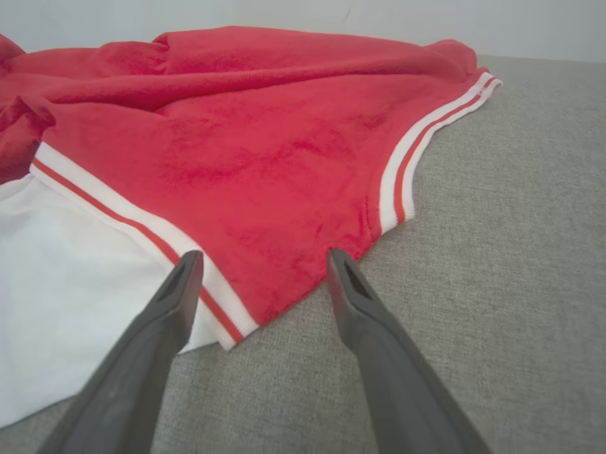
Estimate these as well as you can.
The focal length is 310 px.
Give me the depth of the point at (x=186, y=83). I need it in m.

About 0.203 metres

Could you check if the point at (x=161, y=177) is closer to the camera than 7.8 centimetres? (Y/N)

N

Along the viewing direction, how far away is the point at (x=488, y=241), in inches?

About 5.5 inches

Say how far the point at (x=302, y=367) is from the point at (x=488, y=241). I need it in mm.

About 96 millimetres

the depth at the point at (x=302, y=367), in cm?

About 10.7 centimetres

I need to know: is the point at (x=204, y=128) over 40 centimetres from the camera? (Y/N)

N

